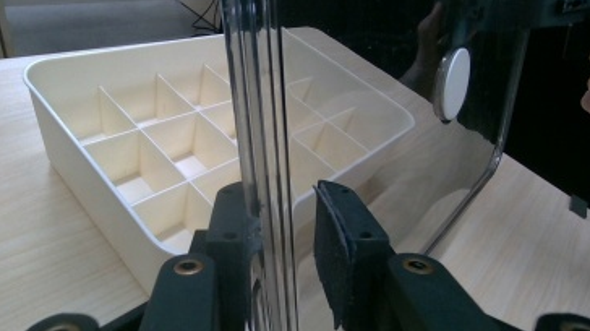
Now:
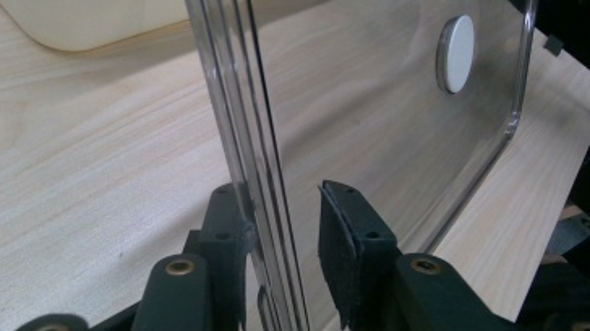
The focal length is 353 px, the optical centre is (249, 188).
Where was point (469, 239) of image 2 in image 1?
out of view
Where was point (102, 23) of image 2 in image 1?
hidden
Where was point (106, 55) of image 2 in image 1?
hidden
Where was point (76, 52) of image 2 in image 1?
hidden
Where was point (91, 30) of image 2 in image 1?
hidden
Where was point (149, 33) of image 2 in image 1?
hidden
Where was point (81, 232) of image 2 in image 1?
out of view
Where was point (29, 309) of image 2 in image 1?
out of view
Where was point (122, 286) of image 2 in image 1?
out of view
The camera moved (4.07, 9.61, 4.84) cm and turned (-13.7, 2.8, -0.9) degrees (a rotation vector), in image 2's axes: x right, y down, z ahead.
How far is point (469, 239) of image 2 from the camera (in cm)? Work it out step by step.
In image 1: out of view, so can't triangulate
Depth ≈ 22.8 cm
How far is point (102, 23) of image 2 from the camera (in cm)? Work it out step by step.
In image 1: hidden, so can't triangulate
Depth ≈ 19.1 cm
